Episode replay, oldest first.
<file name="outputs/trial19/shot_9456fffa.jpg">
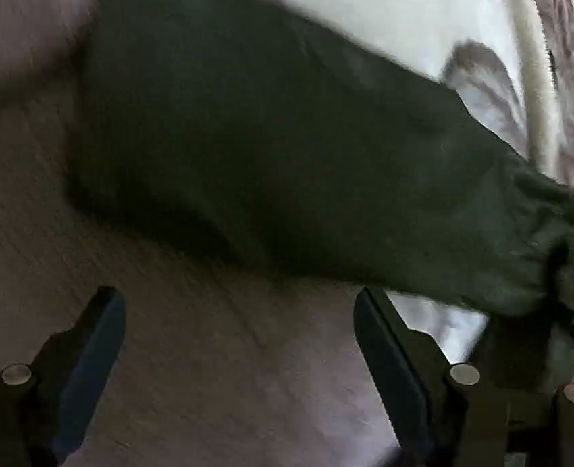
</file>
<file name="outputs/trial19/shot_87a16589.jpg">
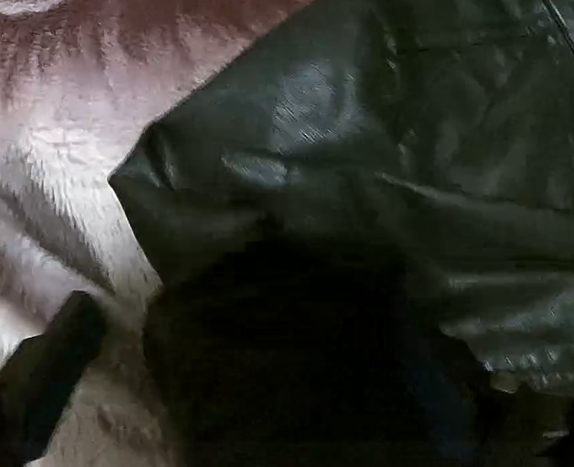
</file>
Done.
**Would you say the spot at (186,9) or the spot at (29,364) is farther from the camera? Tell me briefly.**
The spot at (186,9) lies farther out.

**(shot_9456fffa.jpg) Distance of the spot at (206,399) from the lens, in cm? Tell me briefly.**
15.4 cm, roughly.

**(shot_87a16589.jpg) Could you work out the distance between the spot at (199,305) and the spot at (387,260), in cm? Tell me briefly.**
Around 5.8 cm.

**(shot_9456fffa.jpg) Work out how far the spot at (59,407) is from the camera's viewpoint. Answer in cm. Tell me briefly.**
It's about 6.3 cm away.

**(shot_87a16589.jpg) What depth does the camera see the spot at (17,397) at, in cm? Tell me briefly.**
6.6 cm or so.

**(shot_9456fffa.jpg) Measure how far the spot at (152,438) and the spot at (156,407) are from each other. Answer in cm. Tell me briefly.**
roughly 1.4 cm

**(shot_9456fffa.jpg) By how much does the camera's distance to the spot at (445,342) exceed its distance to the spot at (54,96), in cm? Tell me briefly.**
About 13.5 cm.

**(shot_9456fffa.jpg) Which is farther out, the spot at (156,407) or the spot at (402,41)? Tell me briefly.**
the spot at (402,41)

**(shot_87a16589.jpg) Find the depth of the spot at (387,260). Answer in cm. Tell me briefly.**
Close to 12.4 cm.

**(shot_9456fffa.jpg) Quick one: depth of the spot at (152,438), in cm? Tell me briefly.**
Roughly 14.1 cm from the viewpoint.

